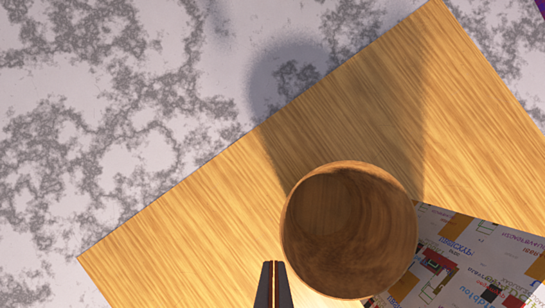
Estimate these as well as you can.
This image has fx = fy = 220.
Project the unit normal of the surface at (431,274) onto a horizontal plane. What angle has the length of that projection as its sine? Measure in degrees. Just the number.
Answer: 90
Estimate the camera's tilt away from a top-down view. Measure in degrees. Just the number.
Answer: 1
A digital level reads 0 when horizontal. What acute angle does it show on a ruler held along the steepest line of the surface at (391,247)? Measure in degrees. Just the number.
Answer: 80
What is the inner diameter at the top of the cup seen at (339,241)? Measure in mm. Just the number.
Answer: 85
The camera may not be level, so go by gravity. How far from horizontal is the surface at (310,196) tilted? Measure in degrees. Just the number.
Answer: 0
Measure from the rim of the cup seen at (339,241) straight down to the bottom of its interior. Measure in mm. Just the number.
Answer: 73
